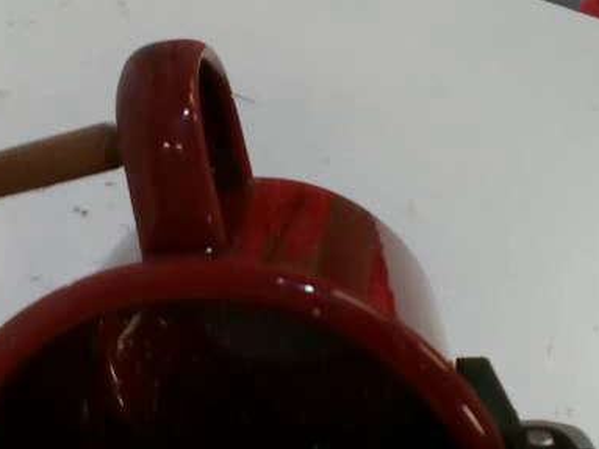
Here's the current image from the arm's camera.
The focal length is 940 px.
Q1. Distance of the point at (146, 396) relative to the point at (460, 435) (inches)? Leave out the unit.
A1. 2.9

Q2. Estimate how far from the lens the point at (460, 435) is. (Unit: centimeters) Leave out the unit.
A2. 12.6

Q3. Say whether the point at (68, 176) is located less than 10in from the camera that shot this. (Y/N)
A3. Y

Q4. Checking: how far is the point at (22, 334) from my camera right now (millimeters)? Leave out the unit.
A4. 124

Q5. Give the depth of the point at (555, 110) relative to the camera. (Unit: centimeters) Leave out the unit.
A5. 59.8

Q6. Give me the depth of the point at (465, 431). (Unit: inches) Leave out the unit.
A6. 4.9

